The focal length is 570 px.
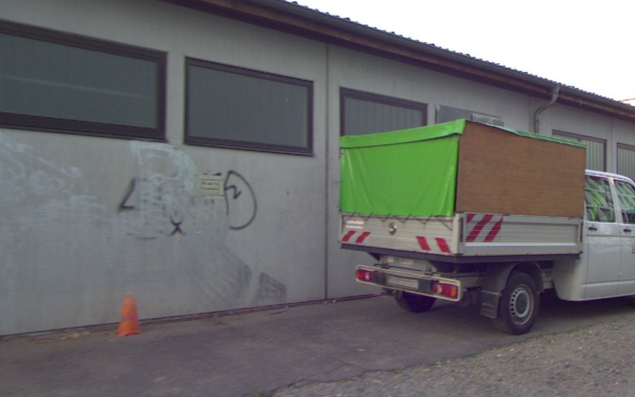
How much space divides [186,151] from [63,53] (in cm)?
161

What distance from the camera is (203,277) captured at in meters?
7.01

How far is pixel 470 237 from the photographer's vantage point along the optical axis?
17.9 feet

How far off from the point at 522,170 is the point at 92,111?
15.3 feet

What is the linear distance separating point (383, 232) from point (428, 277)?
75 cm

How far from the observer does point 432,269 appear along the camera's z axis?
597cm

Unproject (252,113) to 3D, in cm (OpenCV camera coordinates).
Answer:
(-83, -107, 754)

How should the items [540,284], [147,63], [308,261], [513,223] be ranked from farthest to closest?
[308,261] → [147,63] → [540,284] → [513,223]

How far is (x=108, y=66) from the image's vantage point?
255 inches

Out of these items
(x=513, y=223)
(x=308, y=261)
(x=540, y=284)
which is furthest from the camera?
(x=308, y=261)

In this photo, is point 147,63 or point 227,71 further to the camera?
point 227,71

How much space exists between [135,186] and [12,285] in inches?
60.3

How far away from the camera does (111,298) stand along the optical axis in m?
6.39

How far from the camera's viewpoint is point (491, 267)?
5.95 meters

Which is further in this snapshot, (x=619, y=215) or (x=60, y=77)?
(x=619, y=215)

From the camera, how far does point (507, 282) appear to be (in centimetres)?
592

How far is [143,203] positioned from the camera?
6.63 metres

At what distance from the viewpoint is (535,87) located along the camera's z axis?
1100 cm

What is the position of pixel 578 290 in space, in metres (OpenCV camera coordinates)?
(3.22, 1.08, 6.74)

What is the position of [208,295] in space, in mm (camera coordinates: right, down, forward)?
(-1320, 1151, 7086)

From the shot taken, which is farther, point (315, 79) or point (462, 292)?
point (315, 79)

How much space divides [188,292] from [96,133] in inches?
80.1

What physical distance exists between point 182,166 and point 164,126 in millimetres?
489
